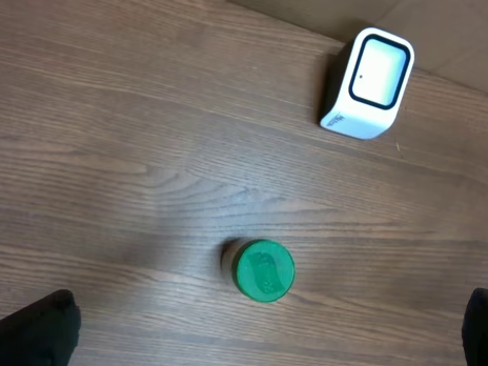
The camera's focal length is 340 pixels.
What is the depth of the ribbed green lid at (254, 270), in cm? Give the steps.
Physical size ≈ 6.8 cm
Edges: (232, 270), (295, 270)
Apparent size = 295 - 232 = 63 px
Distance = focal length · physical size / apparent size = 340 · 6.8 / 63 = 36.7 cm
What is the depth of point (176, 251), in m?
0.43
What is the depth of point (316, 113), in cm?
50.0
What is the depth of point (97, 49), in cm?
42.8
